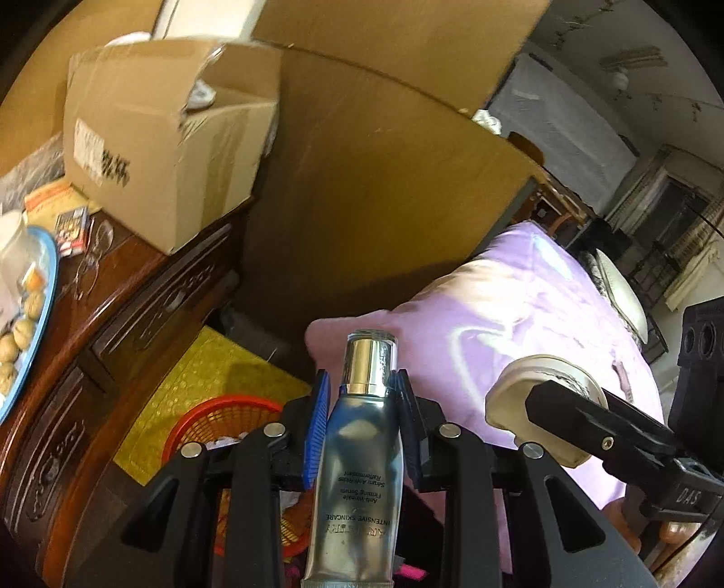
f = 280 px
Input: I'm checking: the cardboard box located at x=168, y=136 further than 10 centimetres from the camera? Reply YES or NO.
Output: YES
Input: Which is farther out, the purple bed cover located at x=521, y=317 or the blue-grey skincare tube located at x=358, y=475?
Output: That would be the purple bed cover.
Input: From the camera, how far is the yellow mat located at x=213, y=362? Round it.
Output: I'd say 49 centimetres.
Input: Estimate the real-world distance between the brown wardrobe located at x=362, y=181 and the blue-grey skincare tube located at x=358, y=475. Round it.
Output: My estimate is 43 centimetres.
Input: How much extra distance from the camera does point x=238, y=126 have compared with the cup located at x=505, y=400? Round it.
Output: The gap is 16 centimetres.
